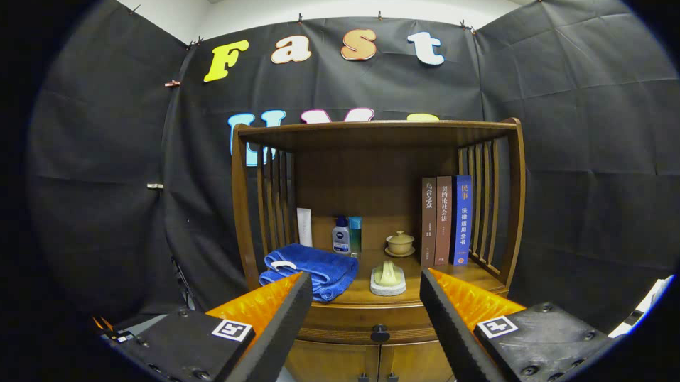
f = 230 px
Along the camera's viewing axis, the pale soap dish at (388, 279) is 43.1 cm out.
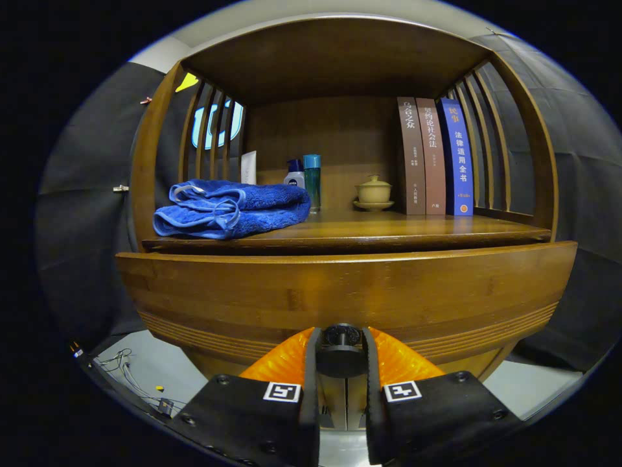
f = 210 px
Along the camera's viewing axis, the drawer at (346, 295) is 14.5 cm out.
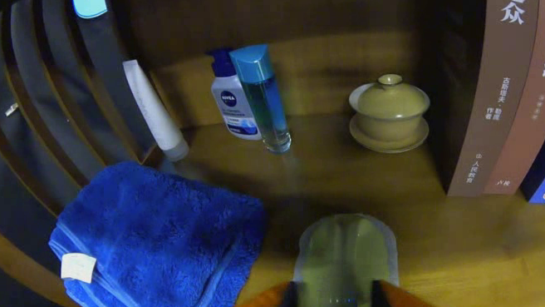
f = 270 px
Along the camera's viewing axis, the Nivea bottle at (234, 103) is 31.4 cm out.
